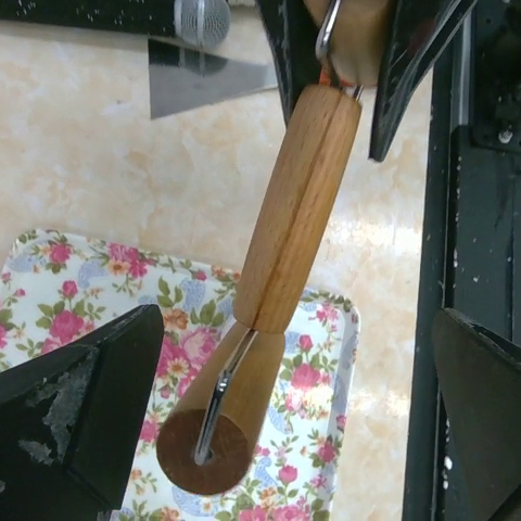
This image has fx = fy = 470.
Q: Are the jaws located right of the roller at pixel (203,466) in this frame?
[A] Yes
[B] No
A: [A]
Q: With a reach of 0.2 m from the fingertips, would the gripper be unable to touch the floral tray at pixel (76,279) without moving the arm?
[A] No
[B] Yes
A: [B]
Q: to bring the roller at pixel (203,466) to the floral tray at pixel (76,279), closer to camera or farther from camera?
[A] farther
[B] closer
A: [A]
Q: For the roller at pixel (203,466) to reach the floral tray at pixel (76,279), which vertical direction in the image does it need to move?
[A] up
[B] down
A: [A]
